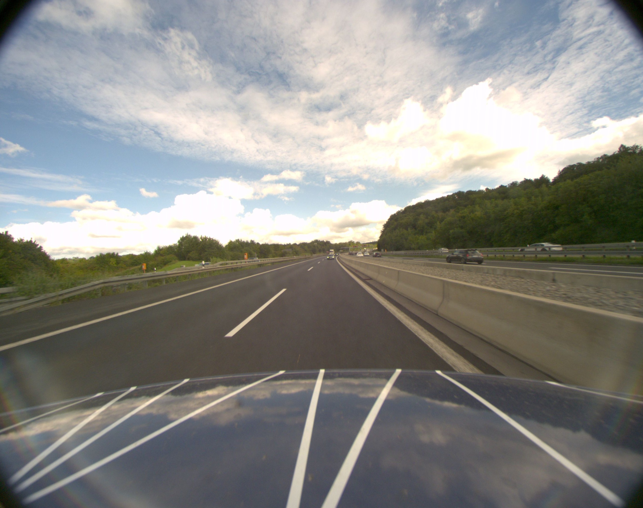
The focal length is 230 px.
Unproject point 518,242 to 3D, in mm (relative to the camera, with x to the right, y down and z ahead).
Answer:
(48292, -3540, 55802)

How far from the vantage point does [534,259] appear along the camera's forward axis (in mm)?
21266

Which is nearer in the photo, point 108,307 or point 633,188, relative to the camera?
point 108,307

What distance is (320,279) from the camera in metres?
14.4

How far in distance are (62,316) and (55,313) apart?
940 millimetres

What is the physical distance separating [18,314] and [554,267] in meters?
27.6

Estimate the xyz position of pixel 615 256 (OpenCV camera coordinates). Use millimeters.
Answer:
(20312, -26, 15654)

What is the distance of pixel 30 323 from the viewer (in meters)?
6.21

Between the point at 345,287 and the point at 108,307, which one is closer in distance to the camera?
the point at 108,307

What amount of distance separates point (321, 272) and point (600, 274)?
1671 centimetres

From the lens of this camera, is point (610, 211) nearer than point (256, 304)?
No

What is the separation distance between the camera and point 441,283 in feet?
23.1

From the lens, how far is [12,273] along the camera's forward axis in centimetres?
3672

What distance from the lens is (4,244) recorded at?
38580mm

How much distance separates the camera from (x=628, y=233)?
129 feet

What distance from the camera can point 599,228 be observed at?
4237 centimetres

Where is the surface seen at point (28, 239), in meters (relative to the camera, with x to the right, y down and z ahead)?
(-65.35, -3.65, 50.10)

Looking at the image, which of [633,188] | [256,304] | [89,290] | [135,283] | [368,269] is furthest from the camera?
[633,188]

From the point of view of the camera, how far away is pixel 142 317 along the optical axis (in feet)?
21.3

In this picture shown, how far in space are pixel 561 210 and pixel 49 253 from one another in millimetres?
109972

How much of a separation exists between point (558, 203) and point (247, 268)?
61.9 metres

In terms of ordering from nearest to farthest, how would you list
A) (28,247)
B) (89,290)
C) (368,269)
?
(89,290) → (368,269) → (28,247)

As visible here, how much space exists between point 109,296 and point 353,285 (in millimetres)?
11434
